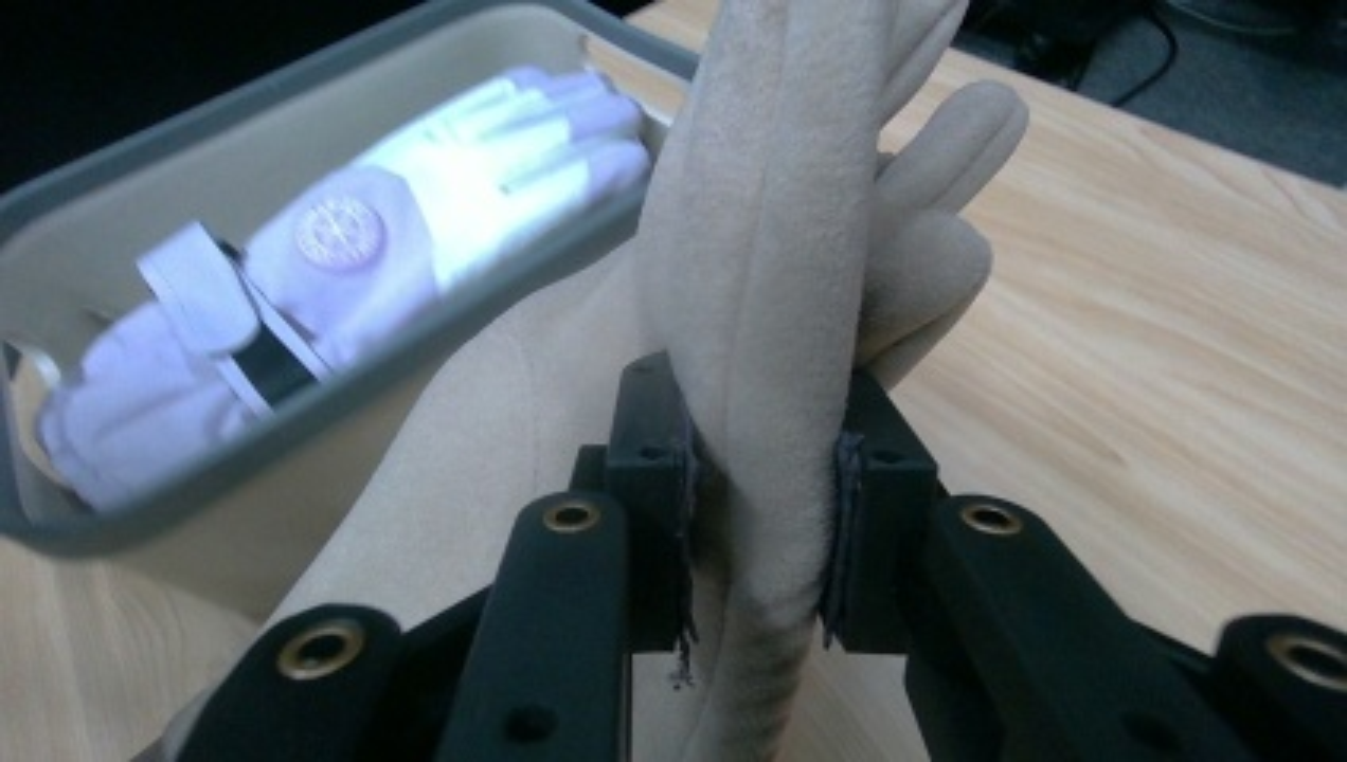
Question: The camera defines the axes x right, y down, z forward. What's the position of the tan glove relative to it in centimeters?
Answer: 1.6, -1.7, 8.1

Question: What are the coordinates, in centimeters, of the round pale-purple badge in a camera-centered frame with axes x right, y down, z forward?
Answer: -12.2, -5.5, 25.1

